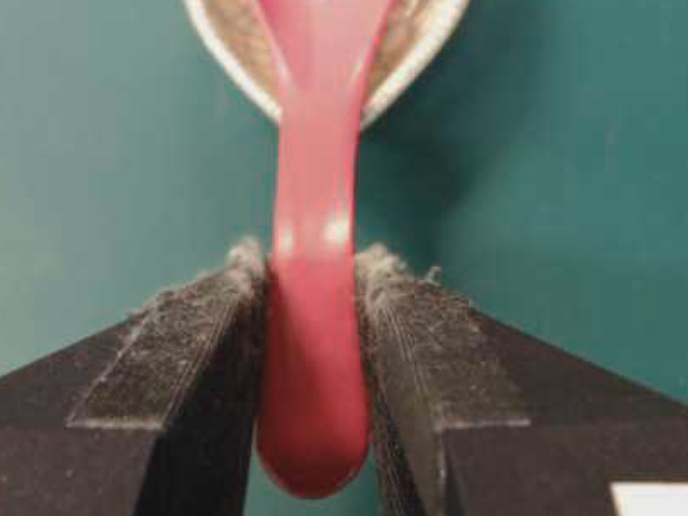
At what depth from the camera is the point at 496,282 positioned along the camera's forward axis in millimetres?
214

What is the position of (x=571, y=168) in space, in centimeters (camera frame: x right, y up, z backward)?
(4.7, 1.8, -22.8)

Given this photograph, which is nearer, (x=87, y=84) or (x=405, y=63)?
(x=405, y=63)

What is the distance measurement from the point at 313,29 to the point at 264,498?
0.08m

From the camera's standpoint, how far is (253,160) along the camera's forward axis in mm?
230

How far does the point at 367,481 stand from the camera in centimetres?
19.6

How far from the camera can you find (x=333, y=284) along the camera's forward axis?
0.571 feet

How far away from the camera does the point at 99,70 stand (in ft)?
0.80

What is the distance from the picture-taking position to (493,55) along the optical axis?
0.24 m

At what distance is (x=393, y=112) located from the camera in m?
0.23

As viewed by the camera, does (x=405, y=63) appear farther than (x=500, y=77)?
No

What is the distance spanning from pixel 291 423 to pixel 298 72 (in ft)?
0.21

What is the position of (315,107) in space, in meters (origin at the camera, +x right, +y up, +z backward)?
(-0.005, 0.026, -0.190)

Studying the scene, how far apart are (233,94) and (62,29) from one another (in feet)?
0.14

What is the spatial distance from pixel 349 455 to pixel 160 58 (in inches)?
4.50

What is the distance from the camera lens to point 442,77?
0.788 feet

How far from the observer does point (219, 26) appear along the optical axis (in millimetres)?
225

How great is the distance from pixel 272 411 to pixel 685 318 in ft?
0.28

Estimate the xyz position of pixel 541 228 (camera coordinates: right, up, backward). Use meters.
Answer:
(0.039, 0.006, -0.220)

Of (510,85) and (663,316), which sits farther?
(510,85)

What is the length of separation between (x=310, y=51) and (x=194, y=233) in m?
0.05
